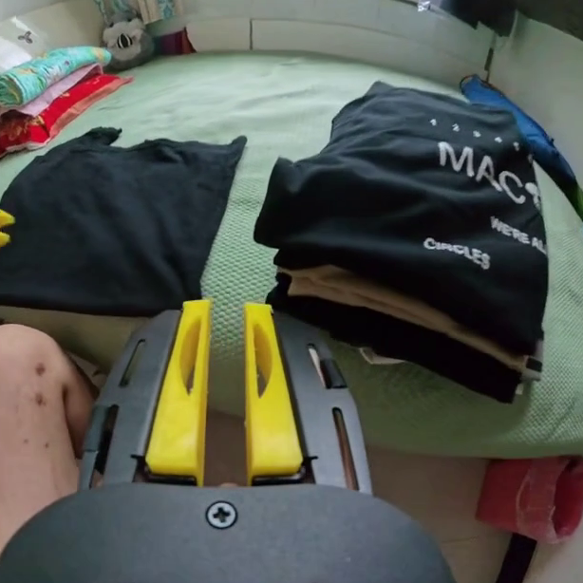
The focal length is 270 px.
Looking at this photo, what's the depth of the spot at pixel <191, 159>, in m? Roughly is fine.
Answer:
0.44 metres
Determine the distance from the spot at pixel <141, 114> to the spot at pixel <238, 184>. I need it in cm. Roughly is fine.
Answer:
52 centimetres
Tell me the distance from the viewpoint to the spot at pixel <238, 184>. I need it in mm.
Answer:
406 millimetres
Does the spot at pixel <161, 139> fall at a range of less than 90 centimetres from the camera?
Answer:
Yes
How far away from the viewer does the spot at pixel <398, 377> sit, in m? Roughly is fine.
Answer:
0.26 metres
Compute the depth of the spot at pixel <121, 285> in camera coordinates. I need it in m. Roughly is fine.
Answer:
0.29 metres
